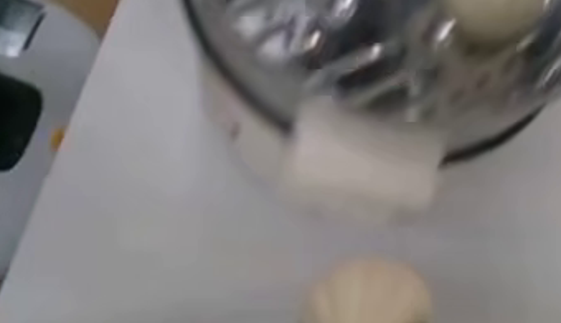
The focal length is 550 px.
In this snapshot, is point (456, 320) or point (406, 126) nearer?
point (406, 126)

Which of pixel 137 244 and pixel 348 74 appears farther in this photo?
pixel 137 244

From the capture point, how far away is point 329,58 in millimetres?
376

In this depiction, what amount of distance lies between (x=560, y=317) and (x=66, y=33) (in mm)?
995

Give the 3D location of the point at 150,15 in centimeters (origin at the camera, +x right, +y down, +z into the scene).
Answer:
(-11.9, -13.5, 54.3)

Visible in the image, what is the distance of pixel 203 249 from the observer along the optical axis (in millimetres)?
478

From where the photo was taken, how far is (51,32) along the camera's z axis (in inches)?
43.60

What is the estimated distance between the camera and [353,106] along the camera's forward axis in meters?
0.36

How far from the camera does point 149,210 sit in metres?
0.48

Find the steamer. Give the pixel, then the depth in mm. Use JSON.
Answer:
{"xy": [365, 10], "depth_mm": 391}

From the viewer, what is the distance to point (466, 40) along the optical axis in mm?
390

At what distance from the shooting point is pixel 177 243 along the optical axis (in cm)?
47.7

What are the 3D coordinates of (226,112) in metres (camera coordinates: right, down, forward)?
(-0.045, -0.041, 0.491)

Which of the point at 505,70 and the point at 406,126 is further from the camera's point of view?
the point at 505,70

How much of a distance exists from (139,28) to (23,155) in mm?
564

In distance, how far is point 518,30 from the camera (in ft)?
1.24

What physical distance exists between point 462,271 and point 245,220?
0.692 feet

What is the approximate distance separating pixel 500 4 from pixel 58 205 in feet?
1.24
